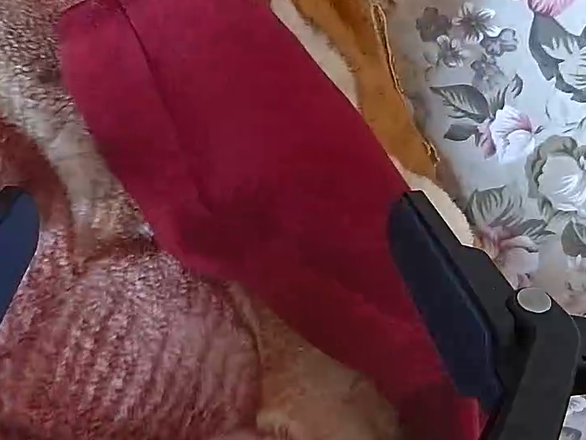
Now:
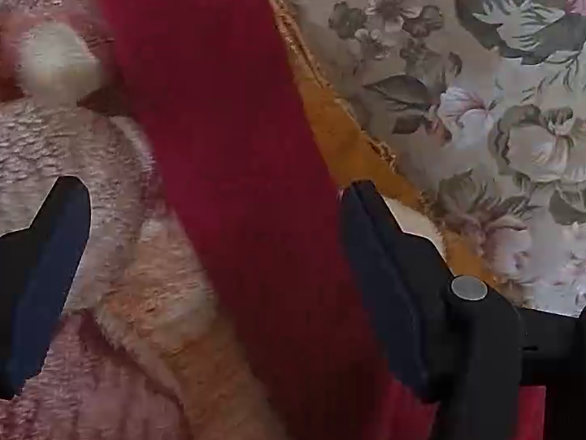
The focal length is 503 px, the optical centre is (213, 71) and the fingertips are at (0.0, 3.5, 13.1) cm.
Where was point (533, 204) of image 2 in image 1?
[549, 230]
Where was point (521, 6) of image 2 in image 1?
[582, 49]
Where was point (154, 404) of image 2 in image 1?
[235, 338]
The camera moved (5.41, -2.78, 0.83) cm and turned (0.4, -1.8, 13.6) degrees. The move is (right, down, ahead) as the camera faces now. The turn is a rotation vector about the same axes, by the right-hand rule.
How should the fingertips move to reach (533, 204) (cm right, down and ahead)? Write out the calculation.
Same point in image 1: (549, 230)
Lens distortion: too large to triangulate
Depth ≈ 24.0 cm
Right of the camera ≈ 18.4 cm
Down from the camera ≈ 7.6 cm
From the fingertips = (right, down, depth) − fingertips = (18.4, 7.6, 24.0) − (0.0, 3.5, 13.1) = (18.4, 4.1, 10.9) cm
Between the fingers? no
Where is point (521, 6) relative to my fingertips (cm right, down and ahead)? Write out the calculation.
Same point in image 1: (582, 49)
Lens distortion: too large to triangulate
Depth ≈ 21.2 cm
Right of the camera ≈ 15.1 cm
Down from the camera ≈ -3.2 cm
From the fingertips = (right, down, depth) − fingertips = (15.1, -3.2, 21.2) − (0.0, 3.5, 13.1) = (15.1, -6.7, 8.1) cm
Between the fingers? no
